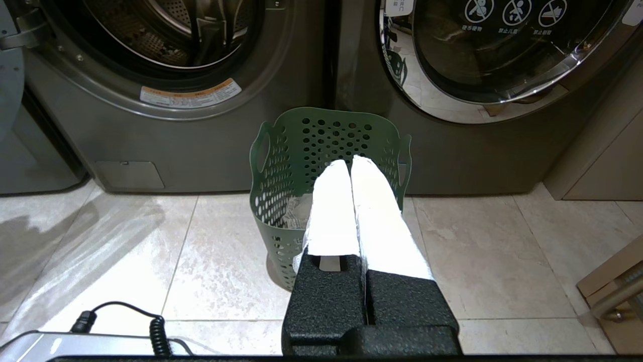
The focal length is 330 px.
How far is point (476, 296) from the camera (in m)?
0.85
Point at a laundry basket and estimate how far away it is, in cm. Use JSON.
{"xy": [315, 136], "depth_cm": 89.7}
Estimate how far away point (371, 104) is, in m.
0.83
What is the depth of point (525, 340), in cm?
77.6
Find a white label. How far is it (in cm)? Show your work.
Position in the image: (195, 99)
Edge pixels: (141, 100), (241, 90)
Span in pixels = √((241 - 141)² + (100 - 90)²) = 100 px
Physical span ≈ 25.1 cm
Distance = focal length × physical span / span in pixels = 330 × 25.1 / 100 = 82.8 cm
